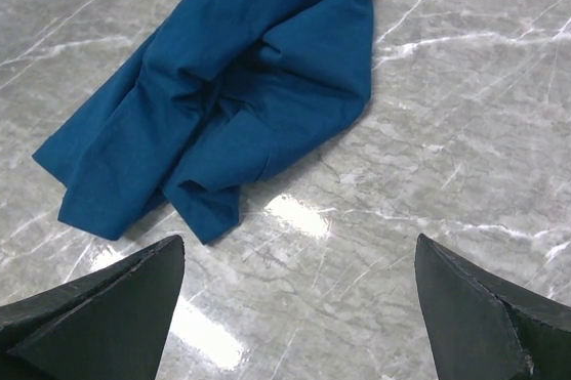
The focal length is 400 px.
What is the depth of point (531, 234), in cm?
31.2
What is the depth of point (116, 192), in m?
0.343
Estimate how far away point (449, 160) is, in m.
0.340
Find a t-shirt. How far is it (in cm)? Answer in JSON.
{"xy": [233, 87], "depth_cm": 37.6}
